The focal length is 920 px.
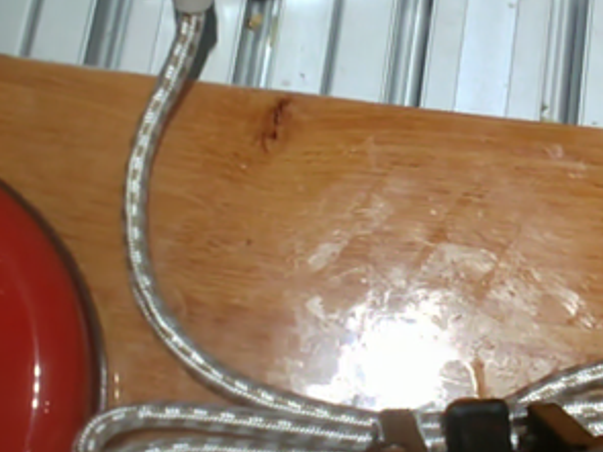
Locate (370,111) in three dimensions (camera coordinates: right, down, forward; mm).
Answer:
(20, -33, 265)

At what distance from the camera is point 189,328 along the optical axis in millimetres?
251

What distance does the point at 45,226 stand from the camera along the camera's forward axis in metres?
0.26

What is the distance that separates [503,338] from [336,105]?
0.08 m

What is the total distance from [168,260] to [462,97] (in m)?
0.10

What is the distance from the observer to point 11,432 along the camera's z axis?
222mm

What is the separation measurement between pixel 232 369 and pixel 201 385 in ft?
0.04

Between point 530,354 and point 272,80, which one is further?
point 272,80

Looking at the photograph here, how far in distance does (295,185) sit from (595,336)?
3.58 inches

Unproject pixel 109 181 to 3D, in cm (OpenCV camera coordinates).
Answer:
(-5.4, -1.3, 26.2)

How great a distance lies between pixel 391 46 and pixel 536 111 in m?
0.05

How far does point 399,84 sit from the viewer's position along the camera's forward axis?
0.27 metres

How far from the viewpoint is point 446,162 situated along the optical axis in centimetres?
26.0

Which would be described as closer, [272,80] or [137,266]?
[137,266]

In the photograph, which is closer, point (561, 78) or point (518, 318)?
point (518, 318)

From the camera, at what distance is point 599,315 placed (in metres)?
0.25

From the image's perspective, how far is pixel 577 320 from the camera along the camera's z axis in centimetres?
24.7

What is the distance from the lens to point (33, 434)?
22.2 centimetres

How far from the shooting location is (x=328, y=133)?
10.36 inches

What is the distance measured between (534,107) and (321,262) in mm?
77

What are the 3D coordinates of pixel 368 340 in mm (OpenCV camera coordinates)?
(18, 31, 248)
